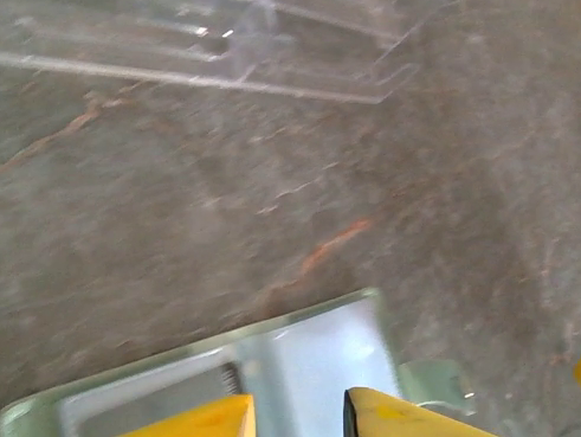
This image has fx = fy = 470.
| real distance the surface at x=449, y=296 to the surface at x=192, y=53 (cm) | 18.7 |
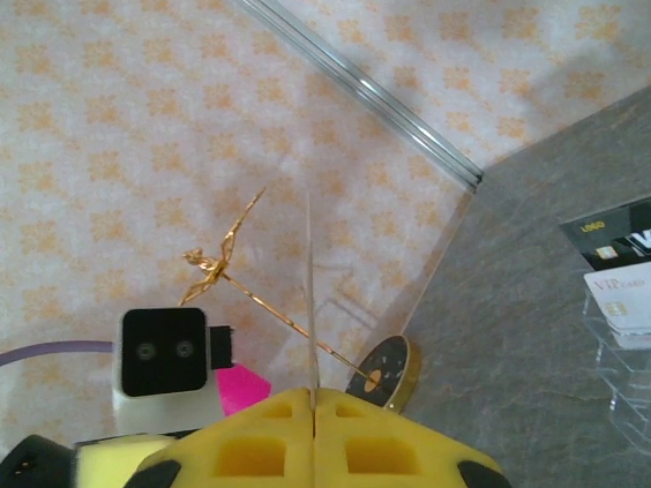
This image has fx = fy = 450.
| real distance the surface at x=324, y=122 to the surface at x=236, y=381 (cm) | 48.1 |
